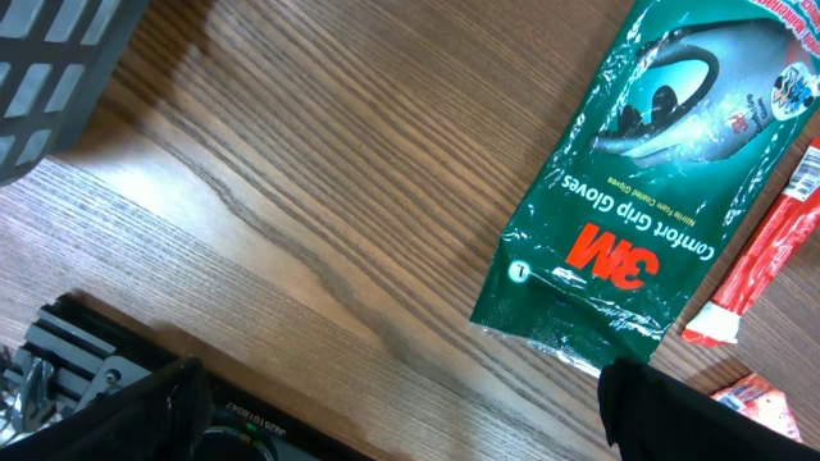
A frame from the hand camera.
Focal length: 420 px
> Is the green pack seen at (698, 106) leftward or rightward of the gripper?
Right.
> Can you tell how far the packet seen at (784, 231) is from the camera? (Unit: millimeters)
Around 271 mm.
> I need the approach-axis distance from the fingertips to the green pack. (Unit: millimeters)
Around 174 mm.
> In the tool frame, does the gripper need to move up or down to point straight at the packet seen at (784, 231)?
Down.
